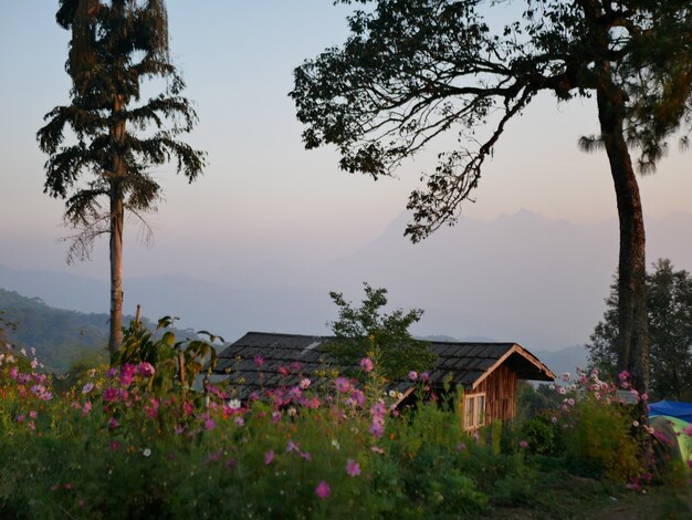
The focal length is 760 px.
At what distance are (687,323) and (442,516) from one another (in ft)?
109

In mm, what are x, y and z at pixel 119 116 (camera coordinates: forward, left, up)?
(23656, 7077, 4482)

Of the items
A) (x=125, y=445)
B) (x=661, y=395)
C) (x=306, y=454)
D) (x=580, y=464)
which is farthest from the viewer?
(x=661, y=395)

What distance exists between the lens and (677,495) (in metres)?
5.03

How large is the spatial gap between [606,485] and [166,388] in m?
5.40

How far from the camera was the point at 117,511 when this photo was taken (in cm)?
562

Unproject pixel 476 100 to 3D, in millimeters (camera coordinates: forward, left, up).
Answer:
(13547, -2349, 2864)

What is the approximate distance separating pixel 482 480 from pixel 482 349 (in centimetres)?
1392

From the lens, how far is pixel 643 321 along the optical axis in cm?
1182

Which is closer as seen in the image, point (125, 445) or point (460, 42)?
point (125, 445)

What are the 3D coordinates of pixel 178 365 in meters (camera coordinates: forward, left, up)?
(7.04, 1.56, -0.98)

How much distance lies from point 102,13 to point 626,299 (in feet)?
62.3

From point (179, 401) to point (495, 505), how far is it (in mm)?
3169

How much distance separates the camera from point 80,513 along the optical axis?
5.57 metres

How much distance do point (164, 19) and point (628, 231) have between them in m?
17.8

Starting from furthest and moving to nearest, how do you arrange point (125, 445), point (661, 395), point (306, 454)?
point (661, 395), point (125, 445), point (306, 454)

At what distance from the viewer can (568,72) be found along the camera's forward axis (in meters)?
12.3

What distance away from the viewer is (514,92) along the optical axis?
519 inches

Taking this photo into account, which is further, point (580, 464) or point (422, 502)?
point (580, 464)

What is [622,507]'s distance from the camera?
793 centimetres

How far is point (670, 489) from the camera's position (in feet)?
17.6

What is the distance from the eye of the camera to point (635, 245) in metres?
11.9
